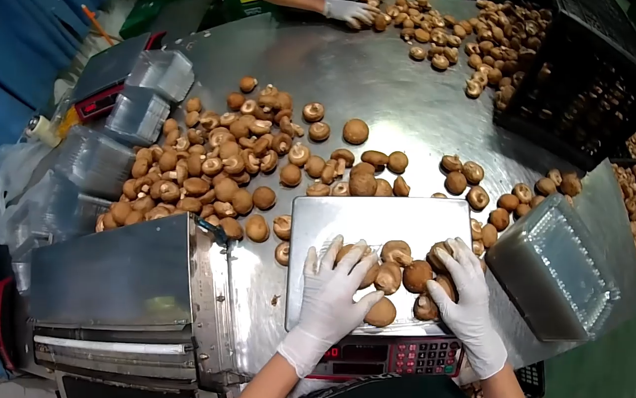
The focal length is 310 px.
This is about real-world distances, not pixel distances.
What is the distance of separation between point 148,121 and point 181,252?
16.61 inches

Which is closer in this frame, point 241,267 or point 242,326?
point 242,326

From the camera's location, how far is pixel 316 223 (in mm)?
493

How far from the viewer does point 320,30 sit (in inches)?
31.60

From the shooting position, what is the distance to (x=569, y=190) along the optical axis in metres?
0.524

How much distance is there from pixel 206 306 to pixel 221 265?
4.26 inches

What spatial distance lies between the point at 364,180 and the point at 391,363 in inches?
12.63

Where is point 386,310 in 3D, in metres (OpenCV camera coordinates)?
(0.094, 0.150, 0.390)

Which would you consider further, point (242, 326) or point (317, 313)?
point (242, 326)

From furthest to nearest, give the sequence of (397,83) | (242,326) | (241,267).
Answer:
(397,83), (241,267), (242,326)

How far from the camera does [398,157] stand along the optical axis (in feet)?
1.960

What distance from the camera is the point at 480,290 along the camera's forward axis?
35.1cm

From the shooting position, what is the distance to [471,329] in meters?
0.343

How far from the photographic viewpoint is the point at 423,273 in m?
0.404

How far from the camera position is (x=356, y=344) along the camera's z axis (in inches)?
17.28

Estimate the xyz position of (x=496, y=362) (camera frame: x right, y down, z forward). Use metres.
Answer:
(0.249, 0.213, 0.321)

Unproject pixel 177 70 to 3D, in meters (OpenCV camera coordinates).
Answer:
(-0.360, -0.349, 0.694)

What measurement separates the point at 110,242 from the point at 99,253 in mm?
32

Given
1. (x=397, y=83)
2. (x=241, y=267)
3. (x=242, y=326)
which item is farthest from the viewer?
(x=397, y=83)

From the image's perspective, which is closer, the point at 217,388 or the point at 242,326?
the point at 217,388

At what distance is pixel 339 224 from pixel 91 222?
22.57 inches

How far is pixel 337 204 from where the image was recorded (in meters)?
0.505

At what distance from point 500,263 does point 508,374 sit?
221mm
